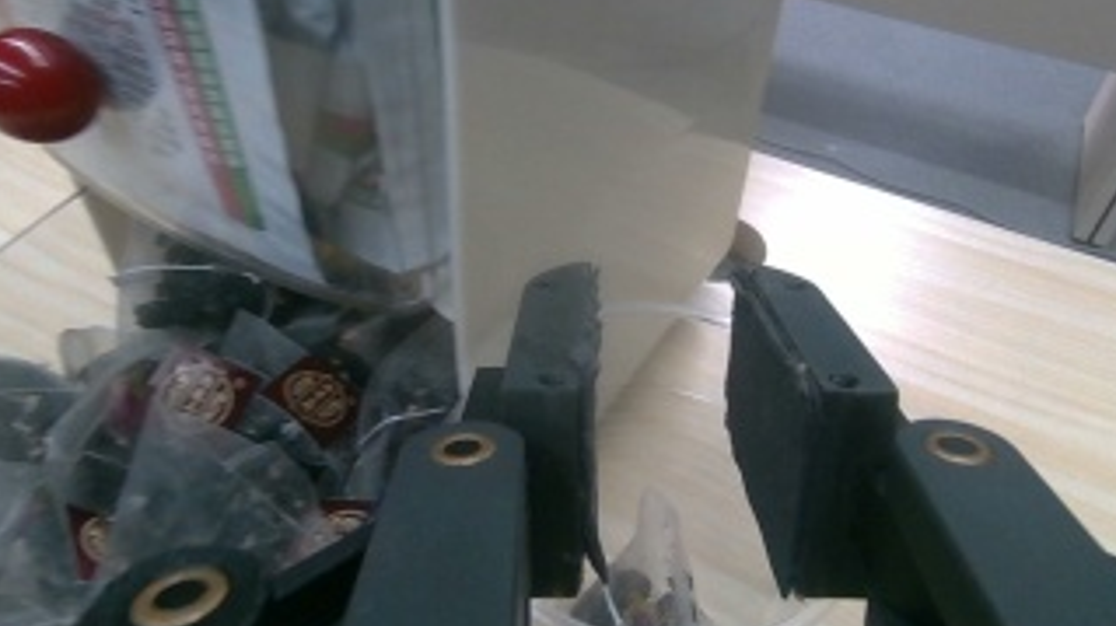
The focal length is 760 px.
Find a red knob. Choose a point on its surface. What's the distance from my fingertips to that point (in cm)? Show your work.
Where the fingertips would meet: at (653, 316), depth ≈ 11.2 cm
Red knob: at (36, 85), depth ≈ 11.5 cm
Forward = object depth - fingertip depth = 11.5 - 11.2 = 0.3 cm
Right of the fingertips ≈ -9.3 cm
Down from the fingertips ≈ -3.5 cm
Distance = sqrt(forward^2 + right^2 + down^2) = sqrt(0.3^2 + (-9.3)^2 + (-3.5)^2) = 9.9 cm
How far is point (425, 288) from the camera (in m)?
0.135
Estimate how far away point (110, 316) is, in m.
0.194
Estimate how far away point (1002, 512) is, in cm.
6.1
